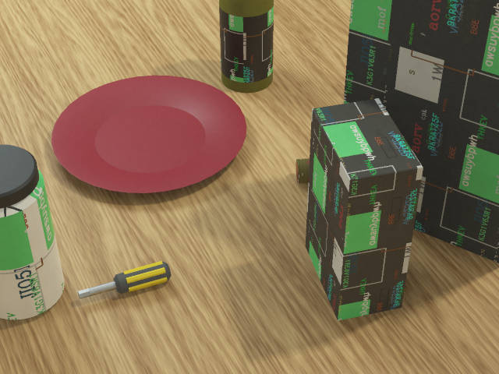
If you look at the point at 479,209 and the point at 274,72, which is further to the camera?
the point at 274,72

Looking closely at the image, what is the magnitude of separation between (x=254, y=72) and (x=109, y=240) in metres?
0.293

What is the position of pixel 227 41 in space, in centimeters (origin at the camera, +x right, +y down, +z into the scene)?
(-2.6, -16.8, 104.5)

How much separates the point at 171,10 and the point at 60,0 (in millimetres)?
158

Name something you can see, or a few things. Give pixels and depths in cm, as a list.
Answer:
- box [360, 206]: 72.3 cm

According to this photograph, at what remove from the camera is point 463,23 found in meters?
0.737

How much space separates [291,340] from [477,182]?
0.726 feet

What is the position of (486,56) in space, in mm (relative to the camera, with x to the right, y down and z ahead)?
(194, -107, 743)

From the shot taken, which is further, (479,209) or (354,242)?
(479,209)

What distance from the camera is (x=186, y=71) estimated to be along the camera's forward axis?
43.97 inches

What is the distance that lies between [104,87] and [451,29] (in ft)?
1.520

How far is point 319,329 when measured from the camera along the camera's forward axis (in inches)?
31.59

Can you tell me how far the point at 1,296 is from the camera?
786 millimetres

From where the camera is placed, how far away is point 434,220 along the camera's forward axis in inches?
34.50

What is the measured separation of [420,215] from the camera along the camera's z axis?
2.897ft

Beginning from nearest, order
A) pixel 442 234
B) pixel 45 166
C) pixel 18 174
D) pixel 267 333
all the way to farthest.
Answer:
pixel 18 174
pixel 267 333
pixel 442 234
pixel 45 166

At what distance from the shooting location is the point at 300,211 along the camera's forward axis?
3.019ft

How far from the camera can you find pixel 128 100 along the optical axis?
105.6 centimetres
